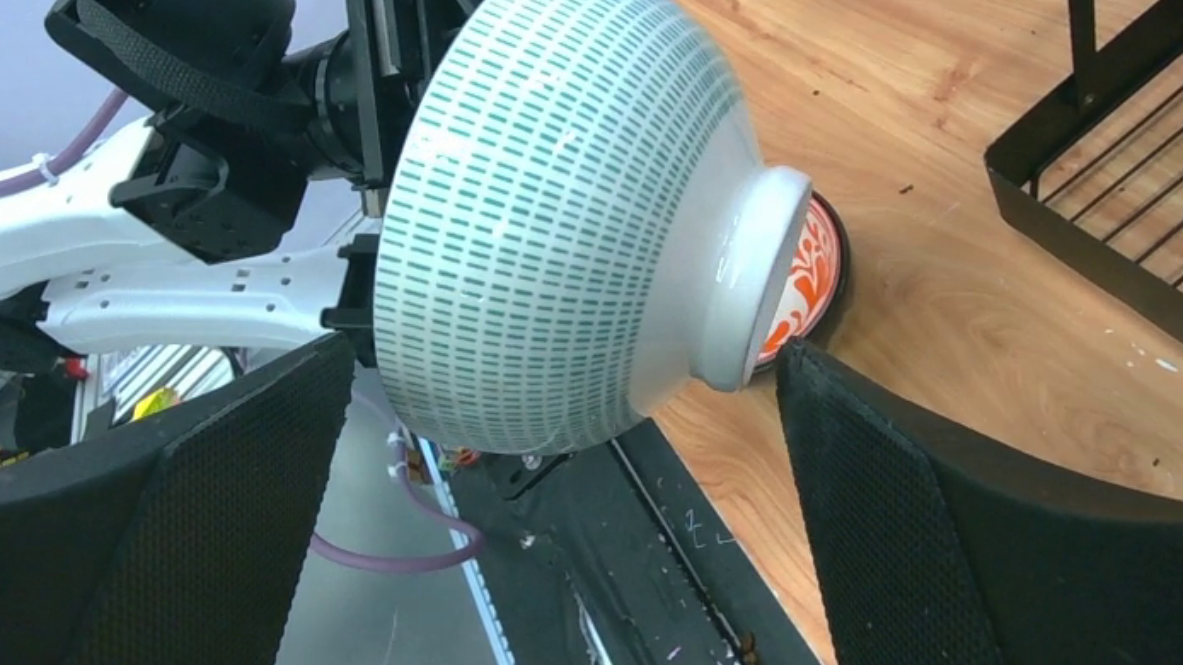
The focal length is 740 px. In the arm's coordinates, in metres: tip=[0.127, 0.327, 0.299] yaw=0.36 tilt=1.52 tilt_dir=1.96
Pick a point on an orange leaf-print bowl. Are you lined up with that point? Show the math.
Orange leaf-print bowl: at (822, 258)
Where the gripper would land if lowered vertically: (562, 351)
Gap right in the picture ~ 0.012 m
Gap up in the picture ~ 0.159 m
Picture right, in the arm's axes = (cos(yaw), sin(yaw)) = (cos(0.36), sin(0.36)) = (0.936, 0.352)
Picture up, in the arm's axes = (-sin(yaw), cos(yaw)) = (-0.352, 0.936)
Move = gap right * picture right + gap up * picture up = 0.012 * (0.936, 0.352) + 0.159 * (-0.352, 0.936) = (-0.045, 0.153) m
New position = tip + move = (0.127, 0.327) + (-0.045, 0.153) = (0.082, 0.480) m
Distance to move = sqrt((-0.045)**2 + 0.153**2) = 0.159 m
Lined up (within 0.02 m)? 0.159 >= 0.02, so no
